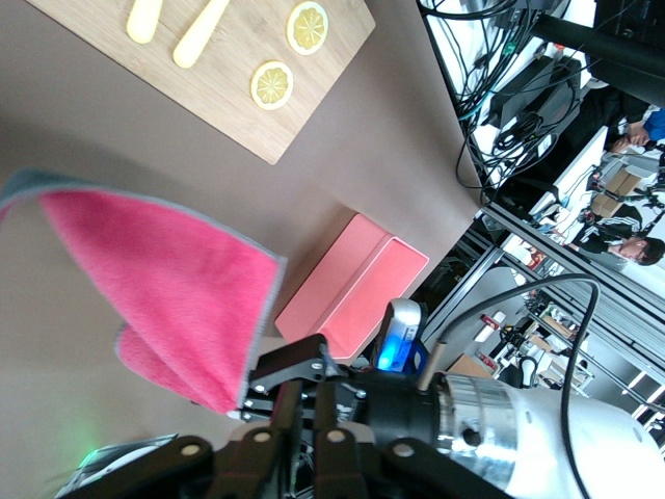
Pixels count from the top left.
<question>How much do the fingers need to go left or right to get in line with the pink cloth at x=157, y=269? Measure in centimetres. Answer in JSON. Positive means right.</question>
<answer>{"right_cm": -14.8}</answer>
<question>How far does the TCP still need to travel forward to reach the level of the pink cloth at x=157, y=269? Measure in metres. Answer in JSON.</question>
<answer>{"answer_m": 0.195}</answer>
